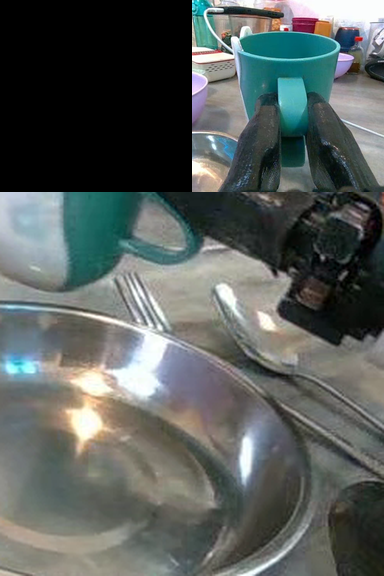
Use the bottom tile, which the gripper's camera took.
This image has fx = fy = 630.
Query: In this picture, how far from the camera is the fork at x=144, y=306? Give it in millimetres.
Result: about 365 mm
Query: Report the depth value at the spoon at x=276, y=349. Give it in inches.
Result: about 14 in
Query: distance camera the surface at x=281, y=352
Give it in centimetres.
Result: about 35 cm
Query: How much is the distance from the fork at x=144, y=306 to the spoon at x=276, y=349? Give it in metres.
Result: about 0.08 m
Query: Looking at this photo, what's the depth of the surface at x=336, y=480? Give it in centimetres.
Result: about 27 cm
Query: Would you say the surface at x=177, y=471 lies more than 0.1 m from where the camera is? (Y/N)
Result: Y
